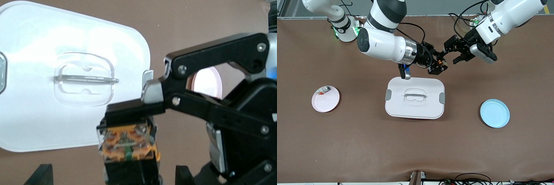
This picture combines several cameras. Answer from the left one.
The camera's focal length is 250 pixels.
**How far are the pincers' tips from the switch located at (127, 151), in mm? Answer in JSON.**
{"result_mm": 25}

